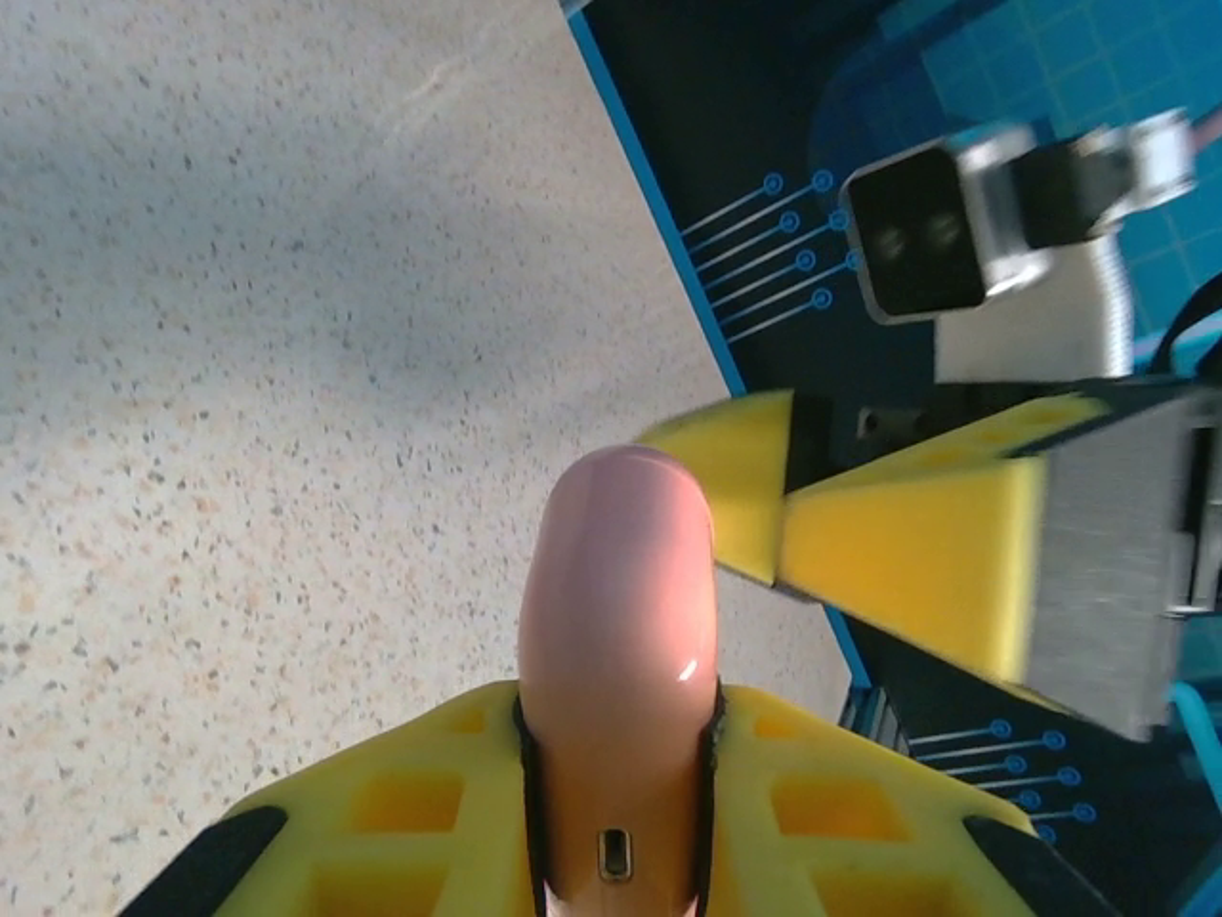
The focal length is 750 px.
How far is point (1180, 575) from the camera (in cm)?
13.1
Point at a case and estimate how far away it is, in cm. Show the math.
Location: (615, 612)
Edge pixels: (520, 681), (718, 681)
Size in the image = 718 - 520 = 198 px
Physical size ≈ 2.0 cm
Distance from the camera = focal length * physical size / size in the image = 750 * 2.0 / 198 = 7.6 cm
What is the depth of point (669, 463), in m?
0.09
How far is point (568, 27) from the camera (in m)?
0.63
